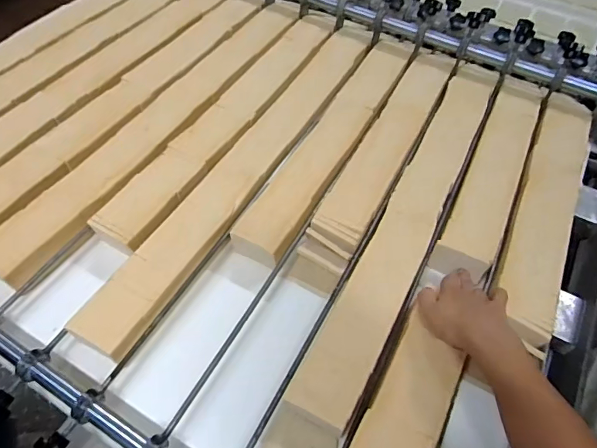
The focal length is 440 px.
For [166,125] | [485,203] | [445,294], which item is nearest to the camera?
[445,294]

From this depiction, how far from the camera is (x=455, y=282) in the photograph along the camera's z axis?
56.2cm

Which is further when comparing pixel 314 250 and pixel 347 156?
pixel 347 156

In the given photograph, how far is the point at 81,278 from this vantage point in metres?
0.644

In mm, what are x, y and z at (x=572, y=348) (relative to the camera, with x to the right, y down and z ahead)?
(380, 173, 608)

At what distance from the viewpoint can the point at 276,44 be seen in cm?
88.6

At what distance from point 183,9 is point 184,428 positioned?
2.751 feet

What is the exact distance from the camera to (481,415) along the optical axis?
537 mm

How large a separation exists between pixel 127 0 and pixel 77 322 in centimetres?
77.3

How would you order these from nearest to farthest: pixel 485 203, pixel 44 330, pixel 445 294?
1. pixel 445 294
2. pixel 44 330
3. pixel 485 203

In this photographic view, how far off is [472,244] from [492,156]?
0.200m

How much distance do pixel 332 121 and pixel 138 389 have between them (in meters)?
0.514

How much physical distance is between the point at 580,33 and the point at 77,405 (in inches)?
52.35

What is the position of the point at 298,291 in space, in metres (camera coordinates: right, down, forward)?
(0.000, 0.096, 0.628)

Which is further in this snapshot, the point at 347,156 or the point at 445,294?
the point at 347,156

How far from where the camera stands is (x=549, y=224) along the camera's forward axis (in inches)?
24.45

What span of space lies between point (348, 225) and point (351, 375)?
21.7 centimetres

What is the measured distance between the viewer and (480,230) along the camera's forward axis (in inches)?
24.99

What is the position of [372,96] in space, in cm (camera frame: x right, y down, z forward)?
(13.5, -23.2, 80.0)

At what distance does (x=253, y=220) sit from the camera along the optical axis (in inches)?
25.53

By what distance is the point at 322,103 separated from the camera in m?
0.797

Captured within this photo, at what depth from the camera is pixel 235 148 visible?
0.734 metres

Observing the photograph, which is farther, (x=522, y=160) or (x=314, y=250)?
(x=522, y=160)
